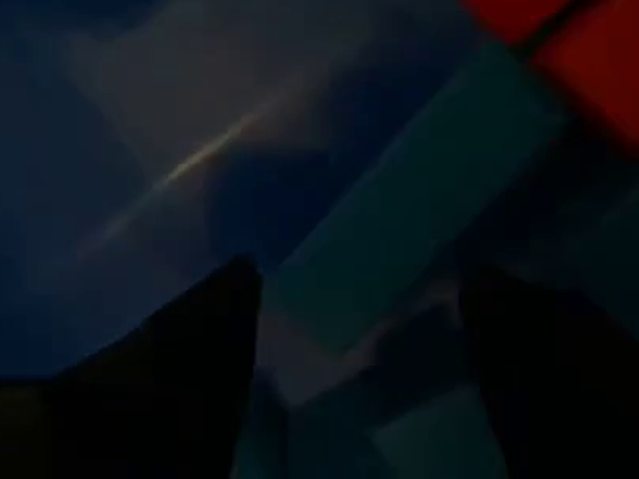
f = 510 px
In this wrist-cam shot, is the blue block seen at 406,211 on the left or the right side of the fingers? Going by the photo, right.
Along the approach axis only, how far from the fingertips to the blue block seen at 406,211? 1.6cm in the pointing direction.
